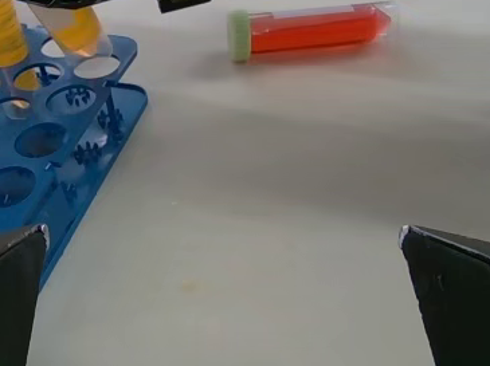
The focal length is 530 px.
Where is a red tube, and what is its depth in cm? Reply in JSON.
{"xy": [309, 30], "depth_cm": 35.8}
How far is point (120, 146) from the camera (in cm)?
32.8
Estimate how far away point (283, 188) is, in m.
0.297
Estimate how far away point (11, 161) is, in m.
0.264
